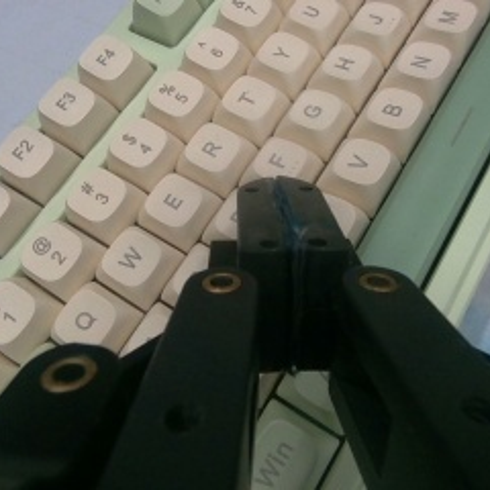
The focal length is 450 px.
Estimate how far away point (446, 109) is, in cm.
12.1
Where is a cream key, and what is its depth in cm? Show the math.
Position in the image: (166, 143)
Edges: (118, 138), (170, 169)
Size in the image = sqrt((170 - 118)^2 + (169 - 138)^2) = 61 px
True size: about 1.7 cm
Depth = focal length * true size / size in the image = 450 * 1.7 / 61 = 12.5 cm
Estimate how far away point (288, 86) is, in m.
0.13
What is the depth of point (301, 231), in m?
0.09
